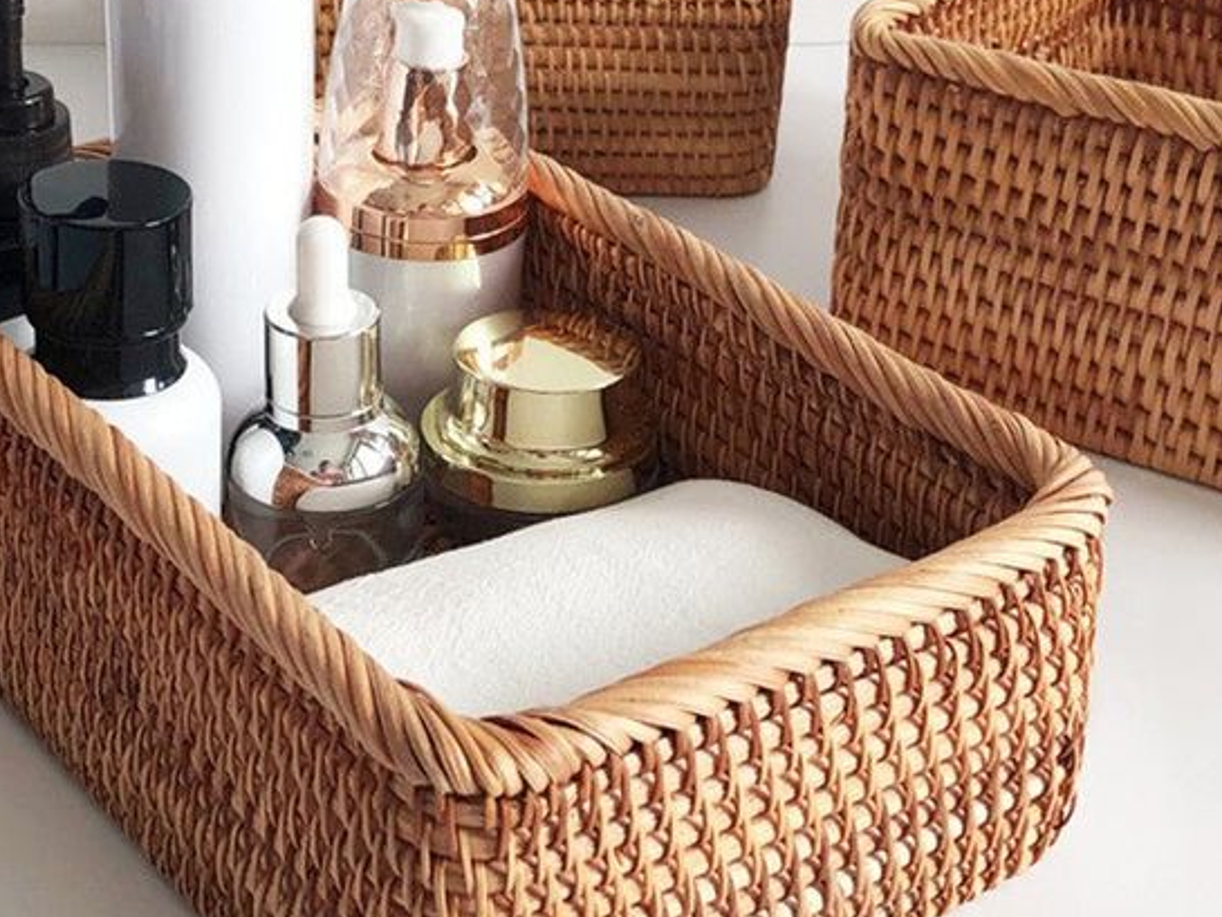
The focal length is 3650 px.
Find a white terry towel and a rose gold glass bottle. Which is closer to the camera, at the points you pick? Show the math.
White terry towel: at (597, 595), depth ≈ 81.8 cm
Rose gold glass bottle: at (429, 142), depth ≈ 94.3 cm
Depths: 81.8 < 94.3
Closer: white terry towel
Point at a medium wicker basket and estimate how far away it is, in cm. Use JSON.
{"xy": [530, 808], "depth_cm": 72.1}
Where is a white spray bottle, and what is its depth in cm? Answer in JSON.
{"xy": [218, 34], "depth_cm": 87.9}
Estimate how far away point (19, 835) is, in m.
0.836
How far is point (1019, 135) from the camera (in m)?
0.973
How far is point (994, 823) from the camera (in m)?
0.812
